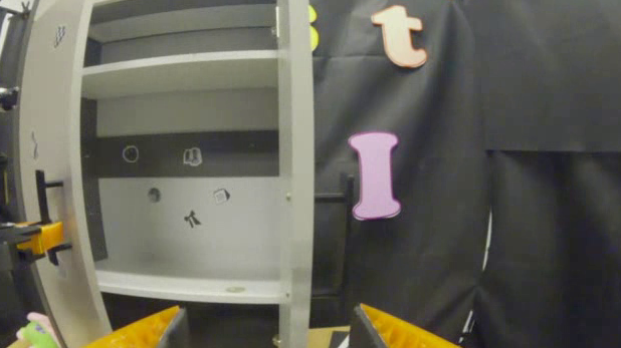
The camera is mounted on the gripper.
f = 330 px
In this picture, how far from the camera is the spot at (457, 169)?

111.2 cm

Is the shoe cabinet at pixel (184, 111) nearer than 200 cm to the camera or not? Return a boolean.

true

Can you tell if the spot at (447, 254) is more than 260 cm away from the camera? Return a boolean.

false

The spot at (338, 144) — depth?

105.7 cm

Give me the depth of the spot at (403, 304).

114.7 cm

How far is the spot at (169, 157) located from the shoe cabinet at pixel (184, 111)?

14.6 cm

